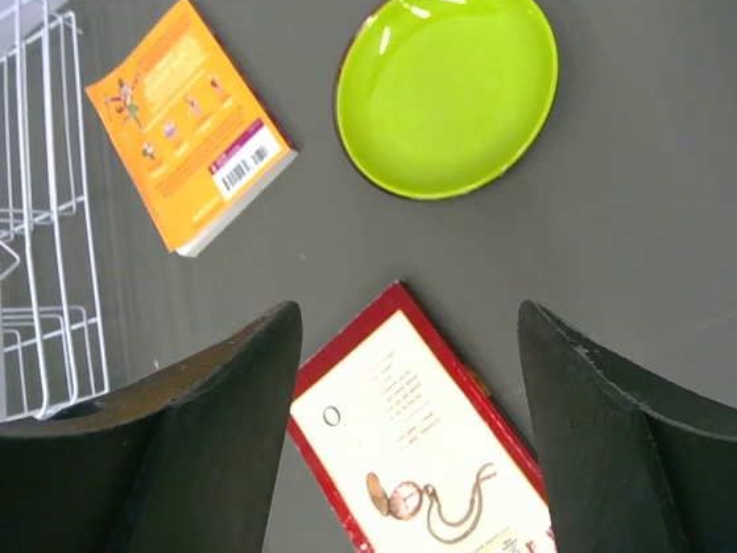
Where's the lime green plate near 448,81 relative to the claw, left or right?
right

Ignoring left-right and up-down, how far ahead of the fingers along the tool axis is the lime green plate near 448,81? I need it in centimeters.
22.5 cm

